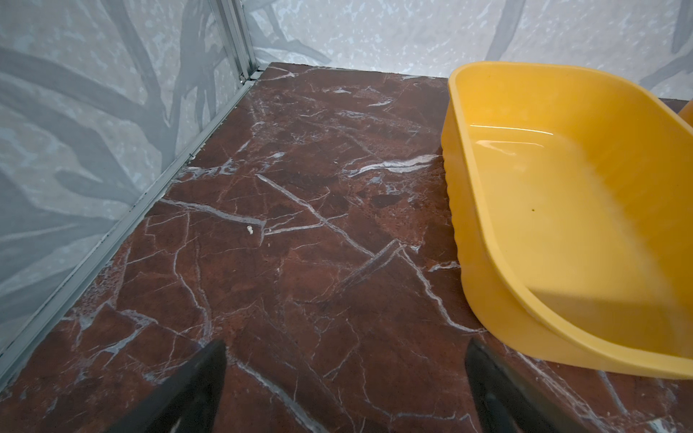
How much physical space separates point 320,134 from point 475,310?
0.223 m

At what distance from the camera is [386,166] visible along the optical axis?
25.0 centimetres

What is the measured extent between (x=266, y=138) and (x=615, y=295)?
1.076ft

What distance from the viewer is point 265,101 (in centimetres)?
32.5

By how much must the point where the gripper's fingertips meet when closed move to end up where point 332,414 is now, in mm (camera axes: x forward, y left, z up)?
(43, 7, -54)

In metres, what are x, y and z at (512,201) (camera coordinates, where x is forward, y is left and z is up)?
(0.215, -0.148, 0.011)

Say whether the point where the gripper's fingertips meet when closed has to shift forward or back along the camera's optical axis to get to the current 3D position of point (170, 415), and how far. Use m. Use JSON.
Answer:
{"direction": "back", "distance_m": 0.028}

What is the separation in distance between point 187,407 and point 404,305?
0.431ft

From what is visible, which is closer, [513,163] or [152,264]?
[152,264]

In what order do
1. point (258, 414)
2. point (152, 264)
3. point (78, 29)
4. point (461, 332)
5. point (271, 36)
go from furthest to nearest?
point (271, 36) → point (78, 29) → point (152, 264) → point (461, 332) → point (258, 414)

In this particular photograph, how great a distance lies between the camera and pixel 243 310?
0.556ft

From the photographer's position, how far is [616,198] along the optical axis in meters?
0.209

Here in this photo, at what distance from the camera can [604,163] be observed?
22.4 centimetres

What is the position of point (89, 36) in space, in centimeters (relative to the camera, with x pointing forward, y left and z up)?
(22.6, 23.9, 15.6)

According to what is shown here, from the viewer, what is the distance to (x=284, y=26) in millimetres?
381

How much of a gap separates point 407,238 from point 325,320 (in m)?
0.088

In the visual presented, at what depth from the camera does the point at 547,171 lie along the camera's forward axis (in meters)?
0.236

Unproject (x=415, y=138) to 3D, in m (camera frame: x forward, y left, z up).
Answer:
(0.275, -0.079, 0.080)

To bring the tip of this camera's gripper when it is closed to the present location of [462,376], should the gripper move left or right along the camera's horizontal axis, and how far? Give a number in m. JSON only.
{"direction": "right", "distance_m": 0.071}

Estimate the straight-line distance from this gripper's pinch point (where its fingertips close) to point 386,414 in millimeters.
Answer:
72

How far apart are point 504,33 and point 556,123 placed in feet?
0.522

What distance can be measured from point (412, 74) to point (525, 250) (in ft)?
1.031

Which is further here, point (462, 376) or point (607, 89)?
point (607, 89)

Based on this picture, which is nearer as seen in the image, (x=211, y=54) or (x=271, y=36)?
(x=211, y=54)

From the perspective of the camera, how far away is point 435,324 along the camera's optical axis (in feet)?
0.533

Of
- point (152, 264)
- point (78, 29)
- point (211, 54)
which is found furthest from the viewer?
point (211, 54)

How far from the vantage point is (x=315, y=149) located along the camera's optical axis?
0.878 feet
